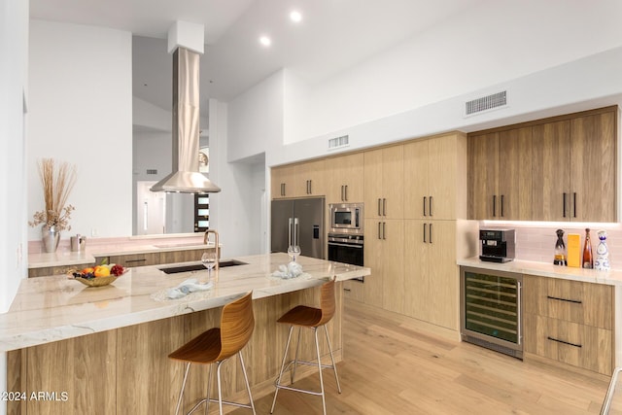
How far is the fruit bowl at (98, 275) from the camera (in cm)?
200.8
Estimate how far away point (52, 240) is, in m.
3.889
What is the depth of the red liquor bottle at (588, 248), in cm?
298.8
